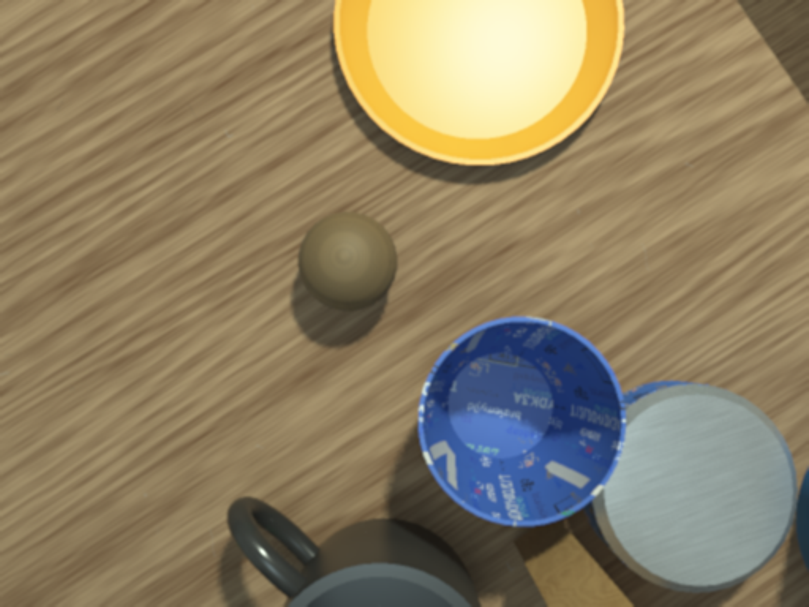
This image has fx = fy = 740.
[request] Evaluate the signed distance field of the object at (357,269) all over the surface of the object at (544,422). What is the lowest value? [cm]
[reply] Approx. 3.9 centimeters
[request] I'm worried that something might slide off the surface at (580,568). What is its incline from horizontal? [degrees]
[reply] Approx. 90°
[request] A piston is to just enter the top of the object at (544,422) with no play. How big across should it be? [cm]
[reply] Approx. 7.3 centimeters
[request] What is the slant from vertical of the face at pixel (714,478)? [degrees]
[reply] Approx. 90°
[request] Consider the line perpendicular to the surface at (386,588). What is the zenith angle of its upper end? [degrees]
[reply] Approx. 0°
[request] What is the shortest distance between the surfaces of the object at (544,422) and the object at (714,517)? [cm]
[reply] Approx. 0.7 centimeters
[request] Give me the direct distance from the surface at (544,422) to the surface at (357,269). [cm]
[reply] Approx. 11.1 centimeters
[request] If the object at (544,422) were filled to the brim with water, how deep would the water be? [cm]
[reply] Approx. 6.2 centimeters
